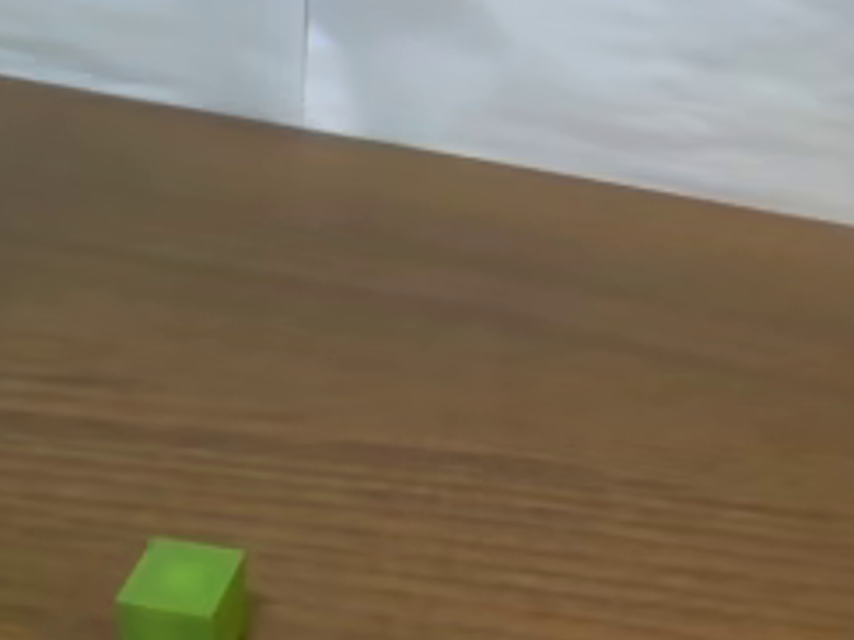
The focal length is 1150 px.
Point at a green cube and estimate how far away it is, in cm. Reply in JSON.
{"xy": [180, 610], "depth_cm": 30.3}
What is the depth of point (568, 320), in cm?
50.7
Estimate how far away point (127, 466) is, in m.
0.384
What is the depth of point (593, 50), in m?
0.604
